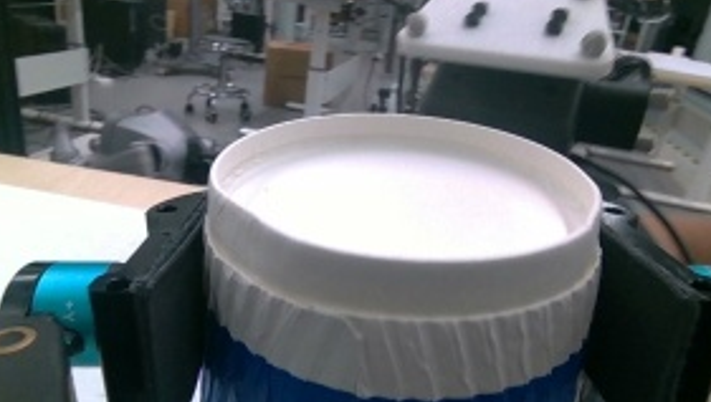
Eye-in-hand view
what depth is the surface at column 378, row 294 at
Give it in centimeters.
~6.5 centimeters

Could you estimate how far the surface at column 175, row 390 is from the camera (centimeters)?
~7.8 centimeters

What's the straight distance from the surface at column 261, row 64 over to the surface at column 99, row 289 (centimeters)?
~452.7 centimeters

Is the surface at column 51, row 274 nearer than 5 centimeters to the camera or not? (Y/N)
N

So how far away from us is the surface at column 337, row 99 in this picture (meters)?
~3.203 meters

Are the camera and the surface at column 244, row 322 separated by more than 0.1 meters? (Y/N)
N

